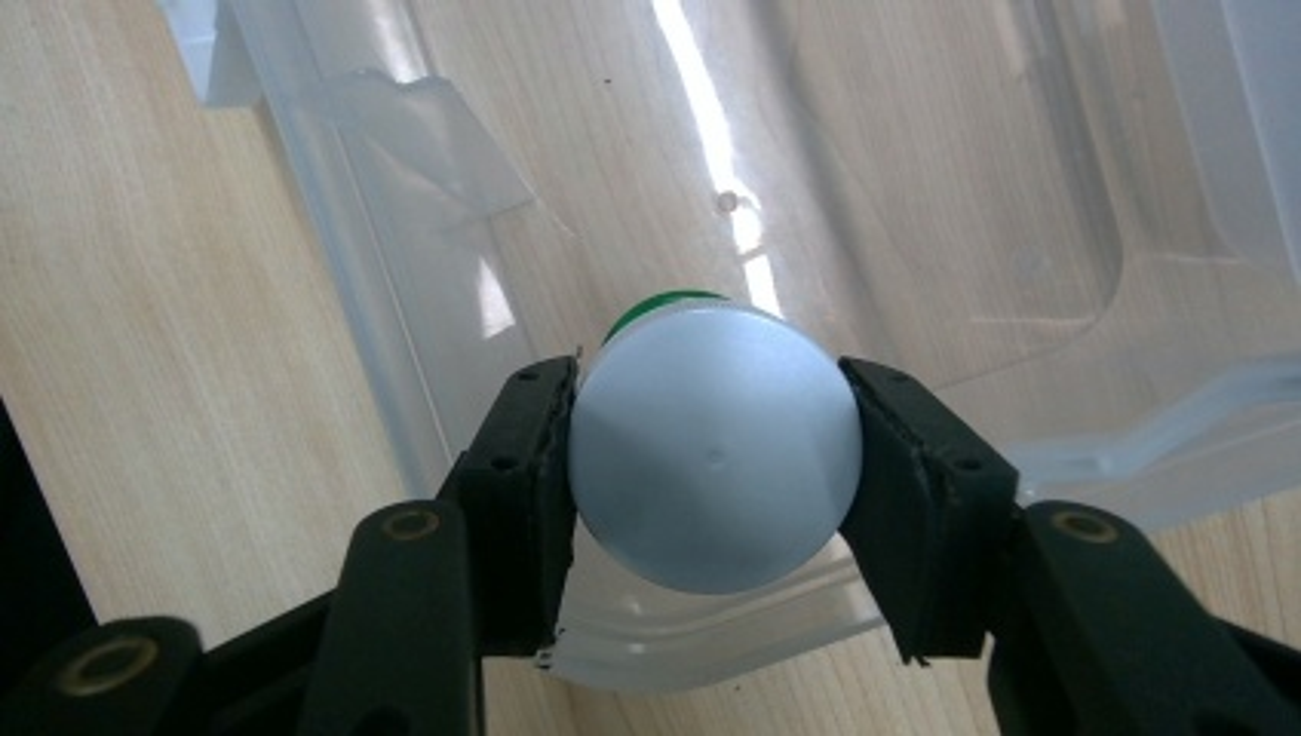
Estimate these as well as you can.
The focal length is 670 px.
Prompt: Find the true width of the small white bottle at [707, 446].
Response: Approximately 1.5 inches.

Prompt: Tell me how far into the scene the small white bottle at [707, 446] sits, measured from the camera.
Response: 3.4 inches.

